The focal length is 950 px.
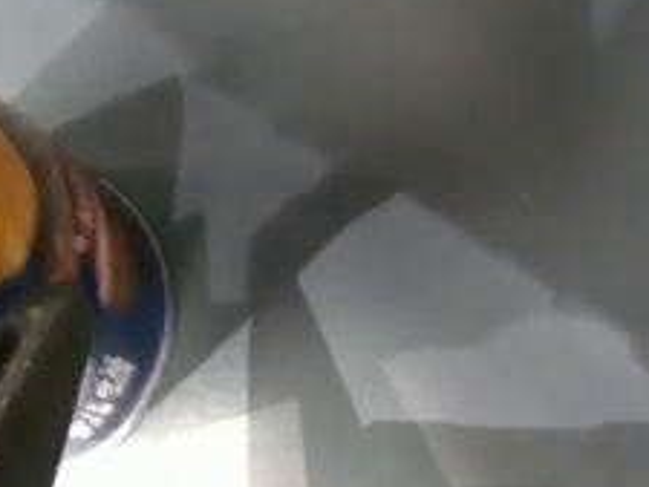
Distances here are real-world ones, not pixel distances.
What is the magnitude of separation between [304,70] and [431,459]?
0.308 ft

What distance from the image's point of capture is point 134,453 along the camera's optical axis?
0.201 meters

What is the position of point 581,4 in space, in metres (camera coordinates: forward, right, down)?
(0.220, 0.059, -0.055)

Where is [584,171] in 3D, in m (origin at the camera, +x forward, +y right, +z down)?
(0.209, 0.058, -0.016)

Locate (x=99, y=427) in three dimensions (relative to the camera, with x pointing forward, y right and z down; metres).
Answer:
(0.187, -0.044, 0.037)

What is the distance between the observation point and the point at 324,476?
0.195 metres

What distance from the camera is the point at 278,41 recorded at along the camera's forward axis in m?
0.226

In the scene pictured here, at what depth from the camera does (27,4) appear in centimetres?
24.0

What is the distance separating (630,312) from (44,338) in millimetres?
133

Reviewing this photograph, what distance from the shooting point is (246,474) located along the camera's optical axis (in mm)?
197

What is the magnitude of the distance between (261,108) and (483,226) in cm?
5.8

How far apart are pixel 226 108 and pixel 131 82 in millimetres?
24

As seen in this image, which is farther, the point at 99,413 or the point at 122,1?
the point at 122,1

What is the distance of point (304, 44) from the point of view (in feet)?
0.739

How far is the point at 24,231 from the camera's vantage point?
0.134 m

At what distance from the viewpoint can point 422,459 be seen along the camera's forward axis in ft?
0.638

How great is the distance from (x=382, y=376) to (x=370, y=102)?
0.208 feet

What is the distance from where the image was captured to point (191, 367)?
20.6 cm
